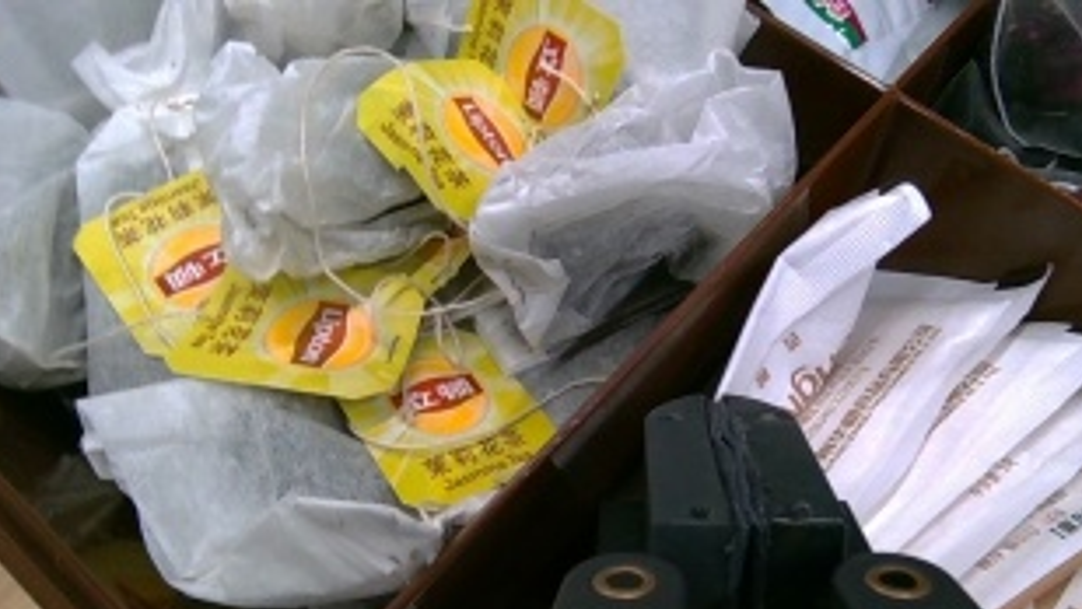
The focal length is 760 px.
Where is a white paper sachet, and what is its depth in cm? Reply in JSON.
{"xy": [1020, 383], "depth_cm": 11.5}
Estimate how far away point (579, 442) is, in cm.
8.9
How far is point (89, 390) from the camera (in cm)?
11.4
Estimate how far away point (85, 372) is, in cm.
11.8
